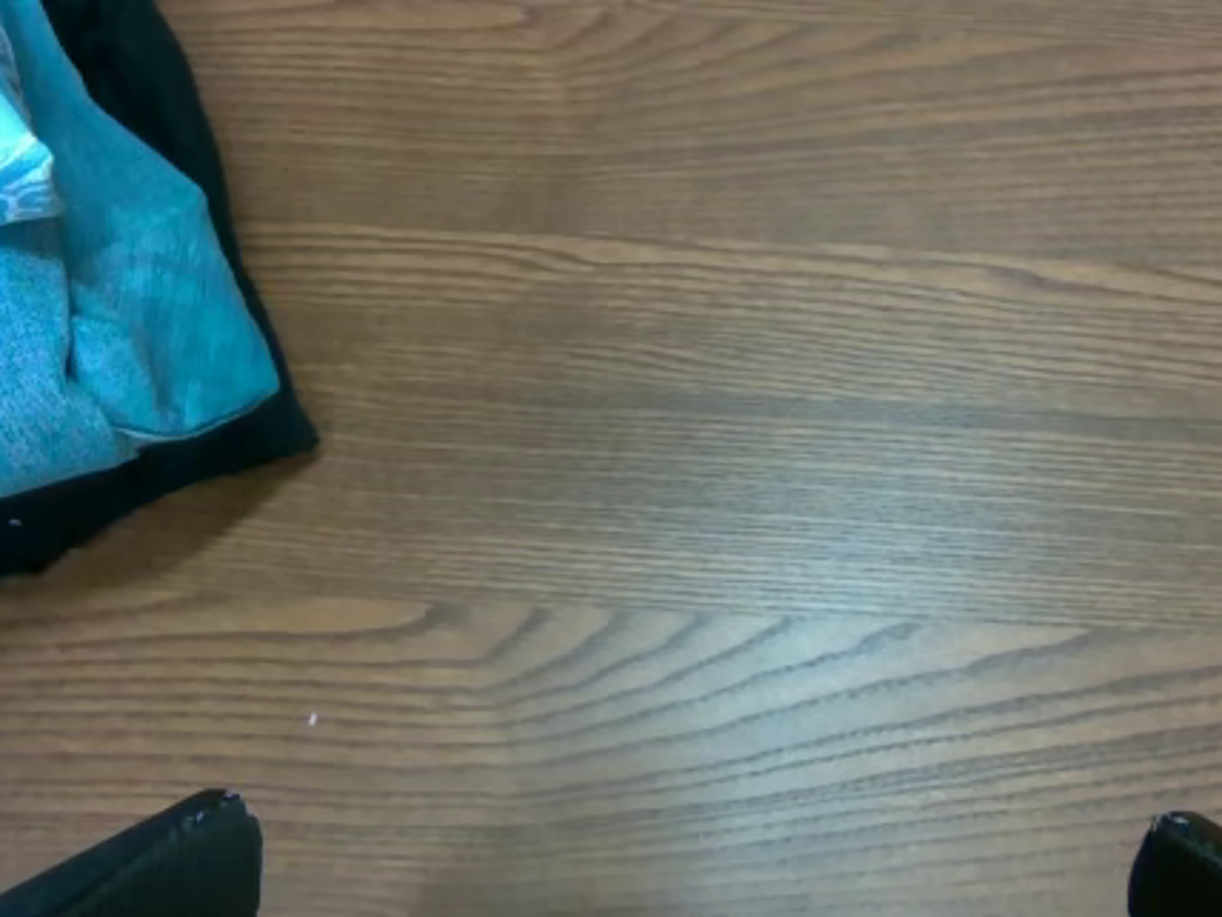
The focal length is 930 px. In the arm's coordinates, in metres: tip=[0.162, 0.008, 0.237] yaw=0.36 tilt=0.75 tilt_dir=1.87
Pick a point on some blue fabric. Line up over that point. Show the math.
Blue fabric: at (24, 347)
Spot straight below the gripper: (658, 810)
Error right in the picture: about -0.171 m
Error up in the picture: about 0.117 m
Picture right, in the arm's axes = (cos(yaw), sin(yaw)) = (cos(0.36), sin(0.36)) = (0.936, 0.352)
Picture up, in the arm's axes = (-sin(yaw), cos(yaw)) = (-0.352, 0.936)
Move = error right * picture right + error up * picture up = -0.171 * (0.936, 0.352) + 0.117 * (-0.352, 0.936) = (-0.201, 0.049) m
New position = tip + move = (0.162, 0.008) + (-0.201, 0.049) = (-0.039, 0.057) m
Distance to move = sqrt((-0.201)^2 + 0.049^2) = 0.207 m
Already lined up (within 0.02 m)? 0.207 >= 0.02, so no
